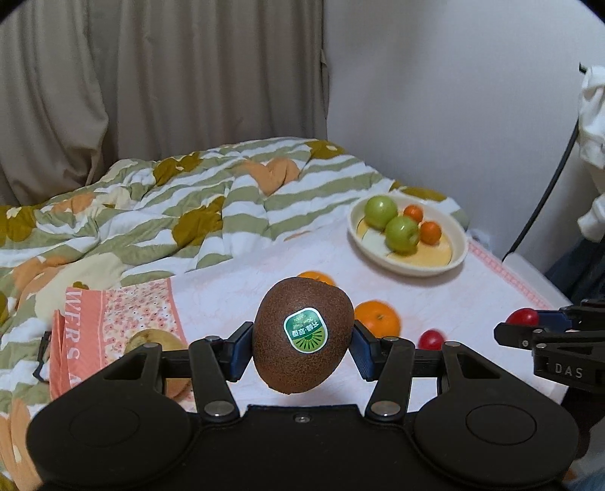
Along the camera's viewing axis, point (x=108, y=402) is 2.1 inches out.
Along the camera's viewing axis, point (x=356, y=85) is 44.0 inches out.
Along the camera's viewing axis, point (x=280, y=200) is 35.4 inches out.
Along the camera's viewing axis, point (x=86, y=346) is 10.8 inches out.
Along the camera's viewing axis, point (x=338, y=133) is 54.4 inches out.
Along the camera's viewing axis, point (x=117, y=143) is 40.6 inches out.
